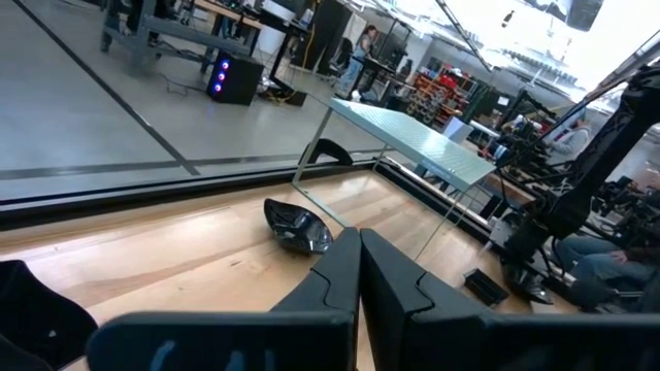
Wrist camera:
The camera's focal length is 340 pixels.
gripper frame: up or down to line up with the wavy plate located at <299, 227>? down
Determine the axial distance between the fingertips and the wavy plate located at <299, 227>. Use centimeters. 27.7 centimeters
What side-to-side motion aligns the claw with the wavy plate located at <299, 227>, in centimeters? left: 5.2 centimeters
